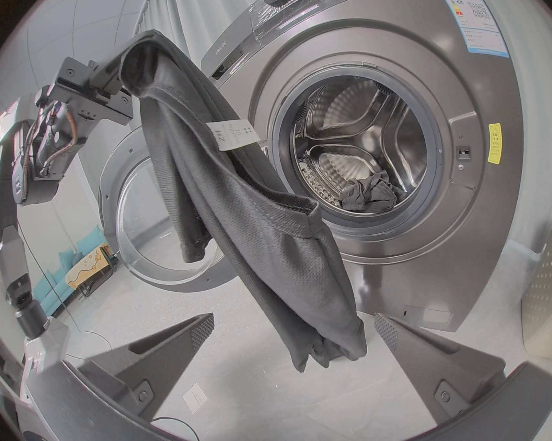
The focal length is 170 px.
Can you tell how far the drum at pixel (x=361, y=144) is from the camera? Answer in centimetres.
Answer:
around 48.3 cm
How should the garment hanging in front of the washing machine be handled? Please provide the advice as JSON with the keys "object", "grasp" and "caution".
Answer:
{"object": "grey garment", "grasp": "pinch a fold of the fabric gently between the jaws", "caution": "avoid pulling on the white label or letting the fabric catch on the machine door"}
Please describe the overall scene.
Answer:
A robotic arm on the left holds up a grey garment with a white label in front of a front-loading washing machine. The door of the machine stands open, and a dark piece of fabric lies inside the drum. Two gripper jaws are visible at the bottom of the view, above a pale floor.
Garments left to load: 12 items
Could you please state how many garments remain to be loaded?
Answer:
There are 12 items left to load.
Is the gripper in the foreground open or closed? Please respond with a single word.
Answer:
Open
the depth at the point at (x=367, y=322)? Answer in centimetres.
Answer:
around 42.2 cm
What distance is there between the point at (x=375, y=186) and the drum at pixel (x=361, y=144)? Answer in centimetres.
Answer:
around 19.1 cm
